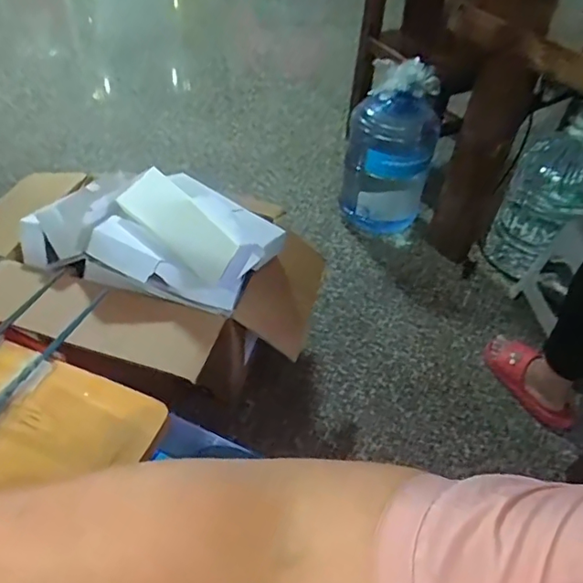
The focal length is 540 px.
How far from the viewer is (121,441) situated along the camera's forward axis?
1.259ft

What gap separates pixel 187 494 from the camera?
295 mm

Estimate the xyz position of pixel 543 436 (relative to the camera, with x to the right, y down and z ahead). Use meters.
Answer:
(0.586, 0.337, 1.259)

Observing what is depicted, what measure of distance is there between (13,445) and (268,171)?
164.4cm

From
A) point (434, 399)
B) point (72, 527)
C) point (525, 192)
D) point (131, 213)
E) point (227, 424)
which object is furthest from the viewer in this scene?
point (525, 192)

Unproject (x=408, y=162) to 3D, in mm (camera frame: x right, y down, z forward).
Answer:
(332, -366, 1532)

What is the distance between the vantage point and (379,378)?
4.419 feet

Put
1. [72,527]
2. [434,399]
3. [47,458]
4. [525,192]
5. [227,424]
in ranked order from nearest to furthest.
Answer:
[72,527] < [47,458] < [227,424] < [434,399] < [525,192]

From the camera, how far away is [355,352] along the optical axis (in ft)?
4.59

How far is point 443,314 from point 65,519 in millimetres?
1359

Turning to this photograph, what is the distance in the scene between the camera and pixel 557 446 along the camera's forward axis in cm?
124.2

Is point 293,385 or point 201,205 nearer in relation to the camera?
point 201,205

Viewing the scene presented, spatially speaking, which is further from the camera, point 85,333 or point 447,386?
point 447,386

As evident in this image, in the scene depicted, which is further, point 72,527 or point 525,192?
point 525,192

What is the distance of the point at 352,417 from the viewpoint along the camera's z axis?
126.2cm

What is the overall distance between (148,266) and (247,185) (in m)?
0.95

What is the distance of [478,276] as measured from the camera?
1.62 metres

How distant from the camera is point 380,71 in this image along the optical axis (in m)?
1.63

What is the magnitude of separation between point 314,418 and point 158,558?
0.98m

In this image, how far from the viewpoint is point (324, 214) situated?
5.826ft

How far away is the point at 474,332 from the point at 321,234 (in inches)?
21.89

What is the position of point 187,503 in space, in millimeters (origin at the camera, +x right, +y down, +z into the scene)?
(-56, 115, 294)

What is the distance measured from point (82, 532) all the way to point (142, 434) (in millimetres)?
107
